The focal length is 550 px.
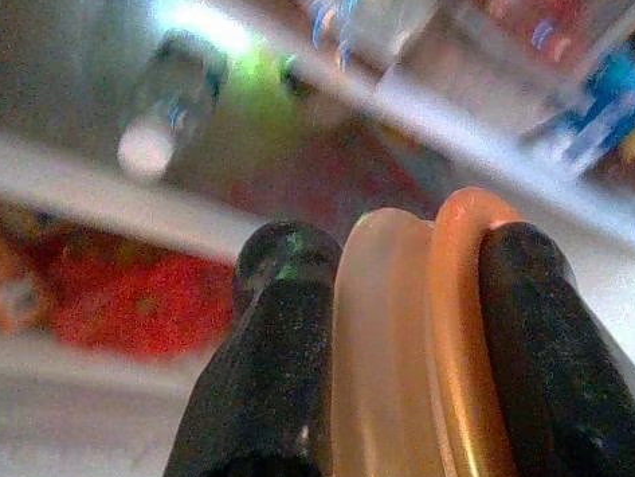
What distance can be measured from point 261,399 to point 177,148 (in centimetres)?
28.8

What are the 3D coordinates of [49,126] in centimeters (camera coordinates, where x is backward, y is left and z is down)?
(-32.0, 15.1, -6.3)

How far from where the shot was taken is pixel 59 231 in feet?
1.476

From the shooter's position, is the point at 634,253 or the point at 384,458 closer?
the point at 384,458

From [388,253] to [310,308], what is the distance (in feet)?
0.066

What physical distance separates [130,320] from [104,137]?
0.175m

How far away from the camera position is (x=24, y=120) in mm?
311

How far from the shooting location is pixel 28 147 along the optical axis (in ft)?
0.987

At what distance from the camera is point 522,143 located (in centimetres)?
31.9

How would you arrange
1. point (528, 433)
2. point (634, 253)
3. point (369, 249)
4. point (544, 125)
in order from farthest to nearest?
point (634, 253) → point (544, 125) → point (369, 249) → point (528, 433)

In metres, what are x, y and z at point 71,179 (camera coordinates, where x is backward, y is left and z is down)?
(-0.307, 0.133, -0.032)

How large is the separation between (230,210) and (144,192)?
6.0 cm

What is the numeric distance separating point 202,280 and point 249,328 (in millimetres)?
390

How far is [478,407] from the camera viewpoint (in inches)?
2.54

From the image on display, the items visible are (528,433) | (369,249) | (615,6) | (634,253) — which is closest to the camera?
(528,433)

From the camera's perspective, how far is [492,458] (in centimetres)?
6.1

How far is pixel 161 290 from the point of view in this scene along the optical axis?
451mm

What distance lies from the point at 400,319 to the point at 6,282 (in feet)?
1.379

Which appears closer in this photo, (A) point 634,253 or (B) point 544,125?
(B) point 544,125

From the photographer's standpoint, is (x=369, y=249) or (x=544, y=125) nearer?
(x=369, y=249)

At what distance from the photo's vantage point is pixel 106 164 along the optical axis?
327 millimetres

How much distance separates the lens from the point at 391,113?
0.261 m

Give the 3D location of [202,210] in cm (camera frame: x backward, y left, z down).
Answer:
(-35.0, 7.2, -1.8)
